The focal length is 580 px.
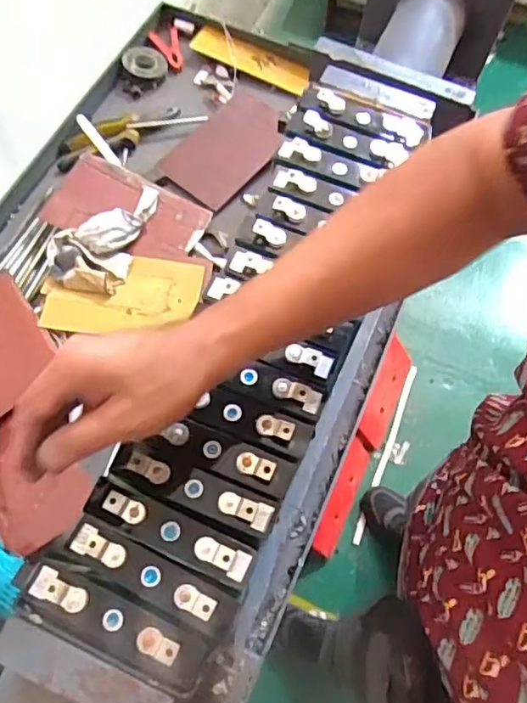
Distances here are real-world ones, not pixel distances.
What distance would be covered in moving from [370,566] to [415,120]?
106.7cm

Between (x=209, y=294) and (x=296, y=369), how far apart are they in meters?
0.11

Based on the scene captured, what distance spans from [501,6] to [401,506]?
1.01 m

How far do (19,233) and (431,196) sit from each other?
709 mm

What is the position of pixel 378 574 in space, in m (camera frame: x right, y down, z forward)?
(0.272, 0.529, 1.366)

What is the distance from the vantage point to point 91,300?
789mm

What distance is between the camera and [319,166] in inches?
22.92

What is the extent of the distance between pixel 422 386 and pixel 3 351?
1.13 metres

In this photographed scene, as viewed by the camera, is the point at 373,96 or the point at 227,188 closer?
the point at 373,96

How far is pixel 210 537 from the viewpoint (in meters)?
0.43

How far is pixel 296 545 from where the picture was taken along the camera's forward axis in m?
0.71

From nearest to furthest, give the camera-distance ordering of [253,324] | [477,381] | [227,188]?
1. [253,324]
2. [227,188]
3. [477,381]

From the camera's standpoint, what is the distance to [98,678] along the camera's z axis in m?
0.40

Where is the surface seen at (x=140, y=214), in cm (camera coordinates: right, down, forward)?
(-17.8, -19.8, 83.9)

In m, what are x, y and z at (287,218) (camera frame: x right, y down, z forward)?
(0.023, -0.128, 0.556)

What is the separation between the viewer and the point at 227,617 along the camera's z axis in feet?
1.37

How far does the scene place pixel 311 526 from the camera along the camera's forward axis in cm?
72.7

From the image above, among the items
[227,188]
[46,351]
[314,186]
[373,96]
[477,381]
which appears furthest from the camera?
[477,381]

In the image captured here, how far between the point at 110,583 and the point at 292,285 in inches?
9.88

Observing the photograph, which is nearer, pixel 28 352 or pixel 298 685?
pixel 28 352

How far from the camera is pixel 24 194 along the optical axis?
900mm

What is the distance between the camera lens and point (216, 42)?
1.04m

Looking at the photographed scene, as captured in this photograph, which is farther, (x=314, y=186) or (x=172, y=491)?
(x=314, y=186)
